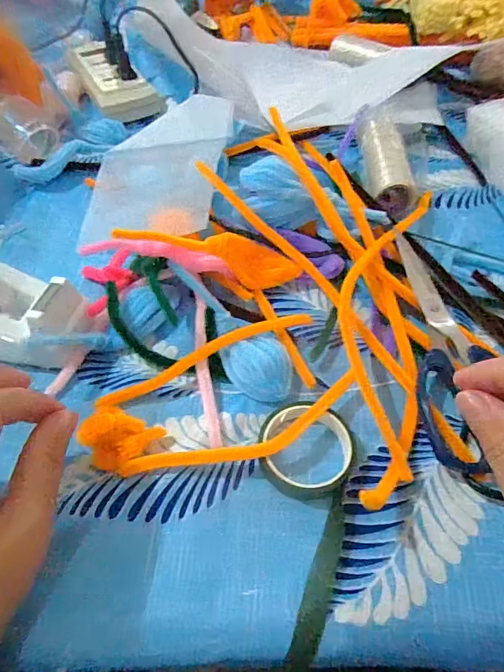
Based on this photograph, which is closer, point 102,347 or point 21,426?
point 21,426

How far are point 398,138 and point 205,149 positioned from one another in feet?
0.57

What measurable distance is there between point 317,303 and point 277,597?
0.19 m

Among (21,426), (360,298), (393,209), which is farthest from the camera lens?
(393,209)

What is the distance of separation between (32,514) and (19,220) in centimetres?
29.5

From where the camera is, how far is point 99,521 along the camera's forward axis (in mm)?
221

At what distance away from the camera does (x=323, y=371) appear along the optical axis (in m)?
0.28

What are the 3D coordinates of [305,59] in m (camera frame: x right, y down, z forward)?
(0.066, -0.339, 0.531)

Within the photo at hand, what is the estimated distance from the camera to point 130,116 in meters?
0.47

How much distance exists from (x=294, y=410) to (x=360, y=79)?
0.41m

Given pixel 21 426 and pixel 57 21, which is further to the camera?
pixel 57 21

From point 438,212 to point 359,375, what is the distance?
218 mm

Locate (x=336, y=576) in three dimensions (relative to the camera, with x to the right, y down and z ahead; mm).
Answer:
(41, 115, 207)

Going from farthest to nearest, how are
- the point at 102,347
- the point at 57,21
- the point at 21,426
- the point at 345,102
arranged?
the point at 57,21 → the point at 345,102 → the point at 102,347 → the point at 21,426

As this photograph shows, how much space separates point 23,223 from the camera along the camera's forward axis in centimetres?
38.6

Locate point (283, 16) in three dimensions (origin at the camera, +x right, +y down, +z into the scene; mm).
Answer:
(45, -454, 617)

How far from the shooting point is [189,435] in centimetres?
25.4

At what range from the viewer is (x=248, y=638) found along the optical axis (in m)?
0.20

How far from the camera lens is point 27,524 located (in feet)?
0.58

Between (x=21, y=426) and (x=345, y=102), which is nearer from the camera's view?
(x=21, y=426)

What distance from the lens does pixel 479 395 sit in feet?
0.57

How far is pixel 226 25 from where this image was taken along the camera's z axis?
60.6 cm

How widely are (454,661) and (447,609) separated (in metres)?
0.02
